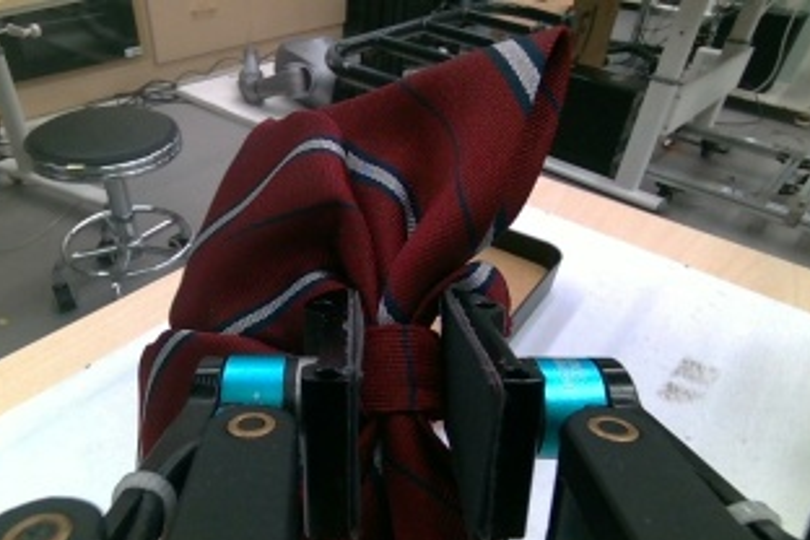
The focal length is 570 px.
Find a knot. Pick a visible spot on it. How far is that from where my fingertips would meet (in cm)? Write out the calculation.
Where the fingertips would meet: pixel (393, 348), depth ≈ 11.4 cm
Knot: pixel (403, 372), depth ≈ 9.8 cm
Ahead = object depth - fingertip depth = 9.8 - 11.4 = -1.6 cm
Right of the fingertips ≈ 0.0 cm
Down from the fingertips ≈ 0.3 cm
Total distance = √(ahead² + right² + down²) = √((-1.6)² + 0.0² + 0.3²) = 1.6 cm
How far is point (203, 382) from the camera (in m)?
0.086
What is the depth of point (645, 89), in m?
1.835
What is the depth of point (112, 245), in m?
1.432
